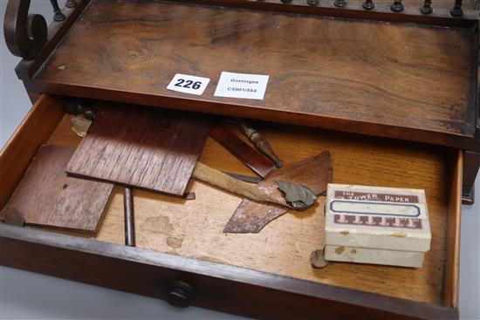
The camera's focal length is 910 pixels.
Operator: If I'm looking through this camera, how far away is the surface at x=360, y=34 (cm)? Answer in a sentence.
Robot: It's about 82 centimetres away.
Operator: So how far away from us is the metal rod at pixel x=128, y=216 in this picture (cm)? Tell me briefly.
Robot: About 76 centimetres from the camera.
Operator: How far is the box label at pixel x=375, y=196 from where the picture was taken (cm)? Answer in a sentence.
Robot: That's 70 centimetres.
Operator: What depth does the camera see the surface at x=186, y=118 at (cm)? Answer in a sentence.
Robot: It's about 83 centimetres away.
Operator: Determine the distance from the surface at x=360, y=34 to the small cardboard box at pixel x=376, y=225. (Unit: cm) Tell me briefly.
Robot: Somewhere around 21 centimetres.
